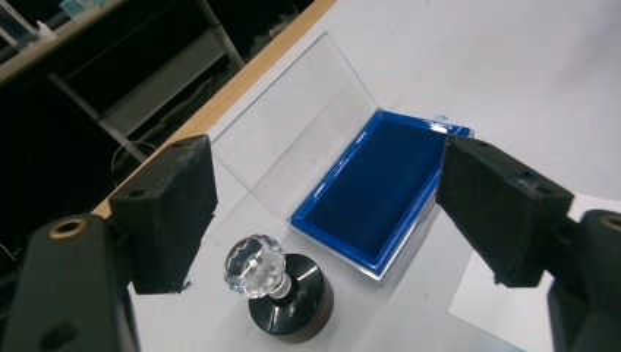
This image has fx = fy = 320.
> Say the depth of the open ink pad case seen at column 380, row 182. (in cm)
approximately 24.2 centimetres
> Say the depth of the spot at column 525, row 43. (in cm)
approximately 30.1 centimetres
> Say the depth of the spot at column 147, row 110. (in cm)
approximately 162.5 centimetres
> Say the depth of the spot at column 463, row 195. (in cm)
approximately 9.7 centimetres
